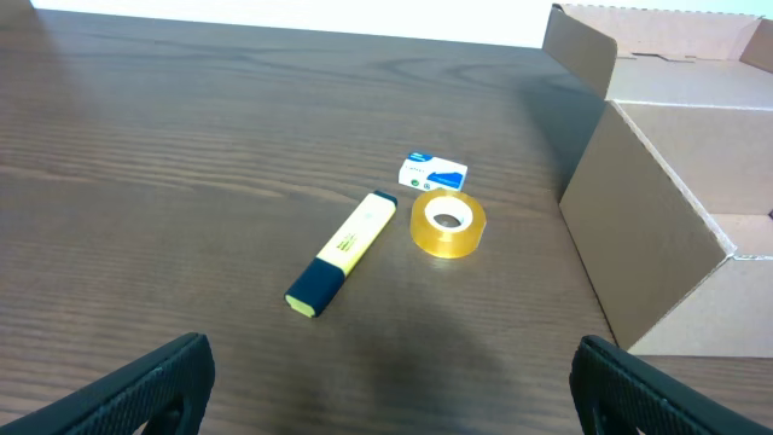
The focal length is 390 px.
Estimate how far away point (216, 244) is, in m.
0.284
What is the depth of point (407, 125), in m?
0.405
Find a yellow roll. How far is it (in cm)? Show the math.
Location: (449, 242)
Endpoints: (412, 218), (482, 230)
Apparent size = sqrt((482 - 412)**2 + (230 - 218)**2) = 71 px
Physical size ~ 5.2 cm
Depth = focal length * physical size / apparent size = 390 * 5.2 / 71 = 28.6 cm
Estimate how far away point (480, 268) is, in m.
0.283
